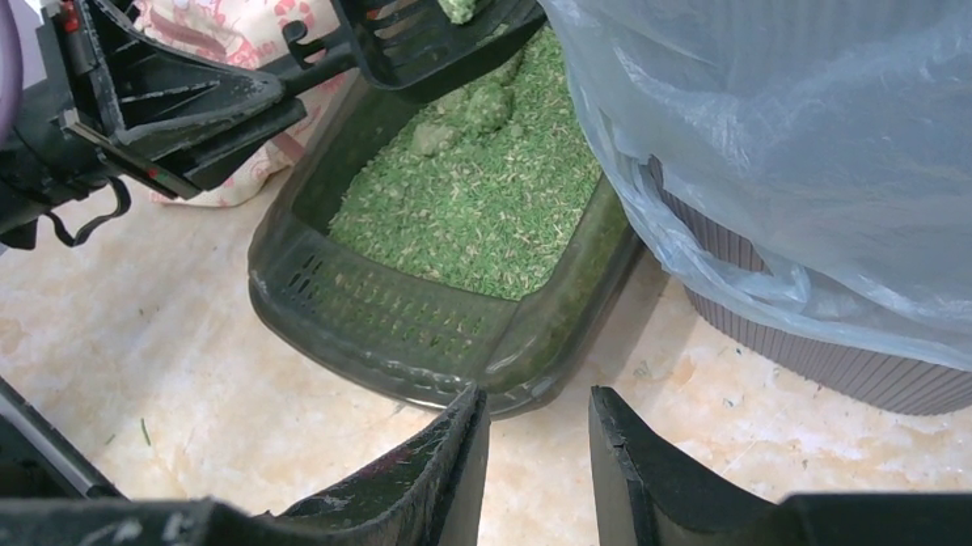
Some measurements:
> Along the gripper's pointing direction, how far is the fingertip plane from the litter box at (414, 337)? Roughly is fine.
13 centimetres
> Looking at this frame, how far are the fingertips from the black slotted scoop at (426, 55)? Roughly is fine.
24 centimetres
> How far left/right must the TCP travel to sit in line with the litter box at (414, 337)? Roughly is fine.
8 centimetres left
